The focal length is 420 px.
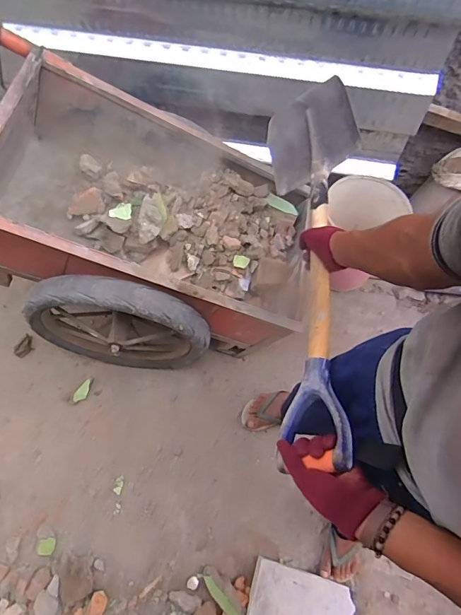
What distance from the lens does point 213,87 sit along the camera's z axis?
52.82 inches

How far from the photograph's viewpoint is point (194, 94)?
1.375m

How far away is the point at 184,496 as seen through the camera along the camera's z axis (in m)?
1.355

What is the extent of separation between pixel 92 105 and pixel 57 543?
4.368 ft

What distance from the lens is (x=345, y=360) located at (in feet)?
2.139

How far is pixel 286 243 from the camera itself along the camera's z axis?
137.5 cm

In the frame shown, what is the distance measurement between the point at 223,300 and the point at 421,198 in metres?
1.014

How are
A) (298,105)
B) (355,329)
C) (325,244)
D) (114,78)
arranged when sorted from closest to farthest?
(325,244)
(298,105)
(114,78)
(355,329)

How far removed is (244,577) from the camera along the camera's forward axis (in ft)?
4.123

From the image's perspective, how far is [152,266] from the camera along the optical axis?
1294 millimetres

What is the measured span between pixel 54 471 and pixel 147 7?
4.833ft

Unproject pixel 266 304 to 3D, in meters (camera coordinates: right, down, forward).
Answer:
(0.117, -0.010, 1.360)

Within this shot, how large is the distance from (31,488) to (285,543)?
84.2cm

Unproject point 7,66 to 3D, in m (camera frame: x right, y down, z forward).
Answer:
(-0.679, -0.733, 1.265)

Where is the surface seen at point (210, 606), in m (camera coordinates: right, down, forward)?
(-0.060, 0.883, 1.228)

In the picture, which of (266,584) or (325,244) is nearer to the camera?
(325,244)

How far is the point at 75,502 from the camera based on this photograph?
1349 mm

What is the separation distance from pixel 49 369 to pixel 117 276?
2.092 feet

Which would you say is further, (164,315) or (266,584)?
(266,584)

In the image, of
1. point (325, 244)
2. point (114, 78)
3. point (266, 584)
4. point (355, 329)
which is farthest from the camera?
point (355, 329)

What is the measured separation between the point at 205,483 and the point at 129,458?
268 mm

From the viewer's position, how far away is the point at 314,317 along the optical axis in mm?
706
